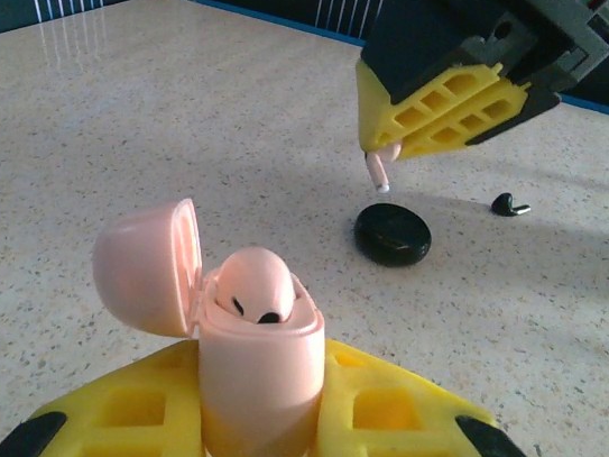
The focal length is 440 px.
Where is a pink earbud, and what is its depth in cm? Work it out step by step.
Location: (256, 291)
Opposite edges: (217, 285), (292, 285)
Size in the image = 292 - 217 = 75 px
Actual size ~ 1.2 cm
Depth = focal length * actual size / size in the image = 440 * 1.2 / 75 = 7.0 cm
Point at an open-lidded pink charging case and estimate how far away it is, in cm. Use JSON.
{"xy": [260, 371], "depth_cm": 6.1}
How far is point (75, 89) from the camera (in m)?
0.428
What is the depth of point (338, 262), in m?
0.277
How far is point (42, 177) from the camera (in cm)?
31.4
